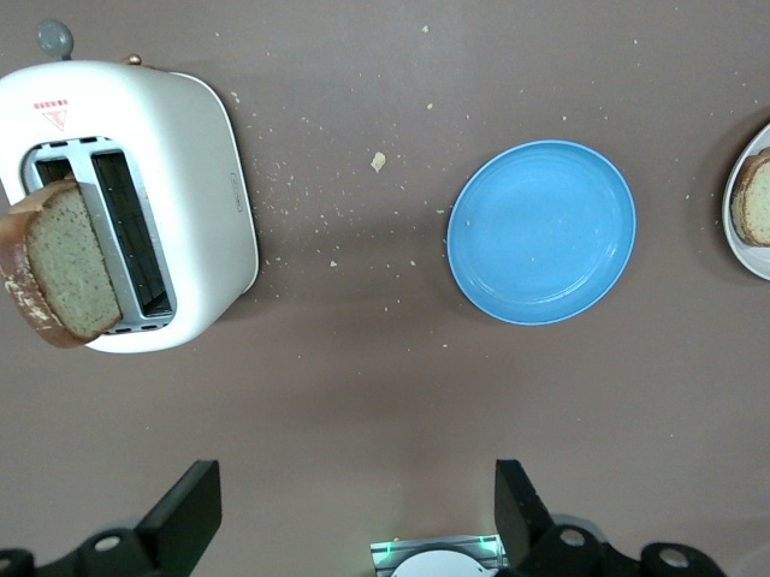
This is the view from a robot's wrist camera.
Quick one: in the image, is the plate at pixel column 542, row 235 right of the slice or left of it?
right
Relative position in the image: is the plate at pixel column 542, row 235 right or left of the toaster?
right
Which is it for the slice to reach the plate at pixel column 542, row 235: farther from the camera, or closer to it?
farther
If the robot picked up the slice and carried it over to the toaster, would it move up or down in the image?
up
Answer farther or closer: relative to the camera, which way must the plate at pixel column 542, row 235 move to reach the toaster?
closer
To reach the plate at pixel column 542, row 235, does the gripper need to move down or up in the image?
up
